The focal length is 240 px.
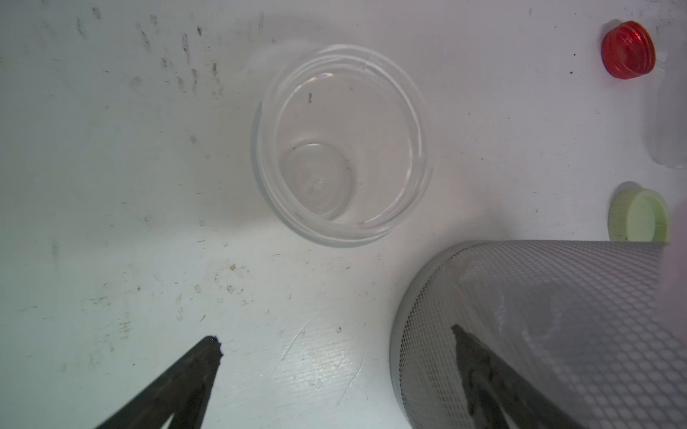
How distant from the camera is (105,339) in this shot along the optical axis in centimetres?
16.2

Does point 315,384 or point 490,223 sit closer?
point 315,384

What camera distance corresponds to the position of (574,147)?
271mm

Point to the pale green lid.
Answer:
(637,218)

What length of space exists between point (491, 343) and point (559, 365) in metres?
0.031

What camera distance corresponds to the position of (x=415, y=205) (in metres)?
0.221

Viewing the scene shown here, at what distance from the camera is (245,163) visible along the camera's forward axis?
187mm

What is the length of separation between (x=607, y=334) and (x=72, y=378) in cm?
29.5

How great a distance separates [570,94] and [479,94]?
0.411 ft

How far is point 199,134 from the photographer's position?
180 millimetres

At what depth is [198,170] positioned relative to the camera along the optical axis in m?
0.179

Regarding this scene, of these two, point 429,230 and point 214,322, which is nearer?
point 214,322

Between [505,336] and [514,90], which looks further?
[514,90]

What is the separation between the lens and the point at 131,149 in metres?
0.170

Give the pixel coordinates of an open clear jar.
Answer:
(342, 145)

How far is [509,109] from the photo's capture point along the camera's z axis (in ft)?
0.822

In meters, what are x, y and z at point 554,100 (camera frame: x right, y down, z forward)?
(0.237, -0.115, 0.266)

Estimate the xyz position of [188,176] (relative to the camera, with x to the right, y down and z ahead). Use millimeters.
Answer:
(-111, -25, 177)

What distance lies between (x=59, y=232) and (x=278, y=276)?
0.144 meters

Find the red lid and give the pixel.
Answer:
(628,50)
